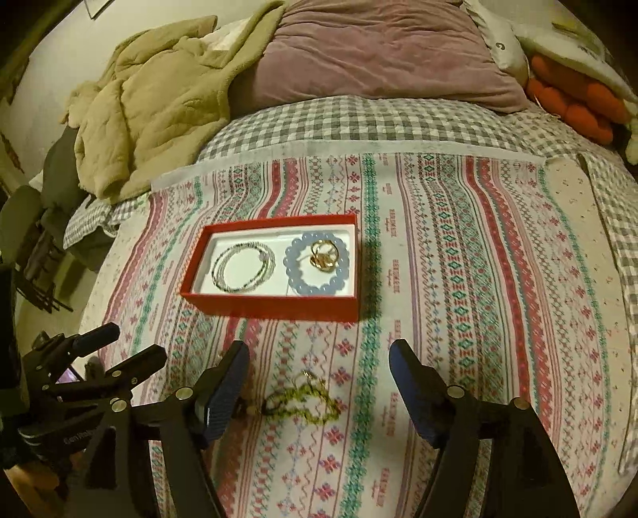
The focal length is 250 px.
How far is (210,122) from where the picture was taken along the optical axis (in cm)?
48.4

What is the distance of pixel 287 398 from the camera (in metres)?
0.210

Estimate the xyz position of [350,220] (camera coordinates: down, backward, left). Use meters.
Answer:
(-0.060, -0.243, -0.031)

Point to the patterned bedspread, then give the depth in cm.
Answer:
(479, 279), 22.6 cm

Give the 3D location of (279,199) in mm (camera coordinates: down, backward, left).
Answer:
(-124, -358, 62)

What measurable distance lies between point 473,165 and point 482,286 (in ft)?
0.680

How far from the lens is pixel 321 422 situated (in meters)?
0.194

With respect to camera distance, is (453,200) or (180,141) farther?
(180,141)

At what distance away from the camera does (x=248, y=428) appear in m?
0.199

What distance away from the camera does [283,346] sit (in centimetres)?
23.4

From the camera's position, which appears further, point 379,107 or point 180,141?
point 180,141

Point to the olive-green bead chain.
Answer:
(303,403)

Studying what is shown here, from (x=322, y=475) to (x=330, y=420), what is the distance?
5.5cm

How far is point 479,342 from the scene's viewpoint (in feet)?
0.633

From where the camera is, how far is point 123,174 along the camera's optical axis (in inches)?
18.17

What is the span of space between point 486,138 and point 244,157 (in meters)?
0.437

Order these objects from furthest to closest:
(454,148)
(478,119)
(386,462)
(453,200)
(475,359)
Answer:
(478,119) → (454,148) → (453,200) → (475,359) → (386,462)

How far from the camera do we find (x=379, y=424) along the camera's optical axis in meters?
0.182

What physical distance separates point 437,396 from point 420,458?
14.4 cm
